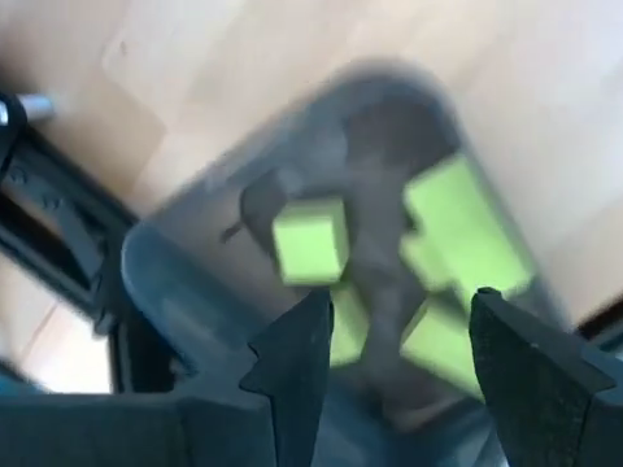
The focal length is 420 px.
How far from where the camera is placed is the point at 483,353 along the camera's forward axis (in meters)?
0.08

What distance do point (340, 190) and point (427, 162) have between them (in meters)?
0.04

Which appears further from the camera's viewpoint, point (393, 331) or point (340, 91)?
point (393, 331)

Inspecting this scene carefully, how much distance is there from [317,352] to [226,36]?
16.8 cm

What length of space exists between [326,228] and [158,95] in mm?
111

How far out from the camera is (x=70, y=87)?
229 mm

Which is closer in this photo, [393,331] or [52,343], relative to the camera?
[393,331]

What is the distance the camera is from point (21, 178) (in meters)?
0.23

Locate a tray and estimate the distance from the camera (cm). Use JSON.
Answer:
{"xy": [183, 261], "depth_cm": 24.8}

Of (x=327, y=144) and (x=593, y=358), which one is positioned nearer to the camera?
(x=593, y=358)

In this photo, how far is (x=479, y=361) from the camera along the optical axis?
0.272 feet

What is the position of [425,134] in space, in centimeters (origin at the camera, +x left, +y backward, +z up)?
(-5.4, -19.4, 4.7)

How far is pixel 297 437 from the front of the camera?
0.07 meters

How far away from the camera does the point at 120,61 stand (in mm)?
217

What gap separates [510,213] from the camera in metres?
0.20

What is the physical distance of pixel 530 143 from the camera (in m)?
0.19

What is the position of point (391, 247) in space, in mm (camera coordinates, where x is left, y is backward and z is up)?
(-42, -217, -7)

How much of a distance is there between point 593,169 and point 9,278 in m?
0.33
